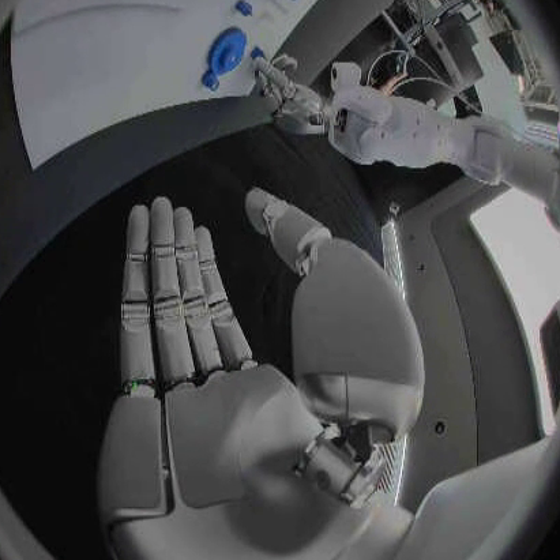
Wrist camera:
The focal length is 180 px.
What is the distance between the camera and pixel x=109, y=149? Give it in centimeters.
13 centimeters
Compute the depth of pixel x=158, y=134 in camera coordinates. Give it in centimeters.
20 centimeters
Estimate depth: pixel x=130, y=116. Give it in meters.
0.13 meters
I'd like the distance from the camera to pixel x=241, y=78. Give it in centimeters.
25 centimeters
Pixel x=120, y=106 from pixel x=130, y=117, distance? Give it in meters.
0.03 meters
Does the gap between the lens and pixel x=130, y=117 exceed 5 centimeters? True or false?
True
